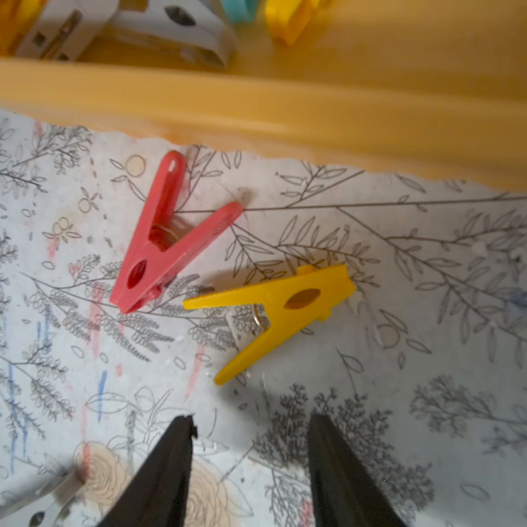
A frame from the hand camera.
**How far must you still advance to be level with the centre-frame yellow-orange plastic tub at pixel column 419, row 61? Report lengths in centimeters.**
4.1

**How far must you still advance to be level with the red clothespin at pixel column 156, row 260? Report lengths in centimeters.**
2.9

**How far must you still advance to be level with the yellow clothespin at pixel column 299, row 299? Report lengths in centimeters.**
1.8

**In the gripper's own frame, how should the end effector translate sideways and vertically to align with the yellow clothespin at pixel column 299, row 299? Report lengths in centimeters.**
right: 1.5 and up: 3.6

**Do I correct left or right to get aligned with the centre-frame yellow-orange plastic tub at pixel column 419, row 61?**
right

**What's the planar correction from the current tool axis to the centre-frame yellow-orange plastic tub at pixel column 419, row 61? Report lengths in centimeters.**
right: 5.0 and up: 9.9

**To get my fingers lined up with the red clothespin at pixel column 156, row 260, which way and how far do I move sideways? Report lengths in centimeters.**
left: 3.3

